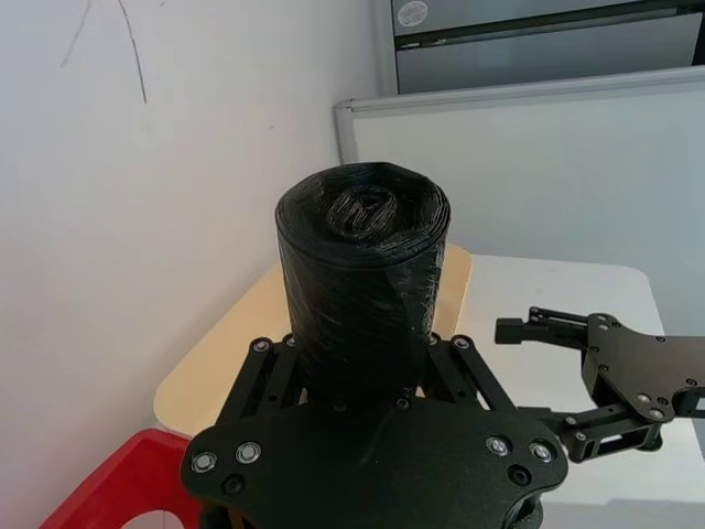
Prompt: Which lies at the greater depth: point <497, 17> or point <231, 246>?
Response: point <497, 17>

Prompt: Which lies at the greater depth: point <139, 511> or point <500, 503>?
Response: point <139, 511>

Prompt: Which lies at the greater depth: point <141, 500> or point <267, 222>?
Response: point <267, 222>

Prompt: depth from camera for point <120, 22>
I need it in meters. Number only.
Response: 0.401

Prompt: How far is point <500, 503> away from point <139, 511>? I need it in meters. Number only.
Response: 0.366

Prompt: What is the true 3D distance from point <267, 222> to point <497, 17>? I need it in meters. Number only.
Response: 0.633

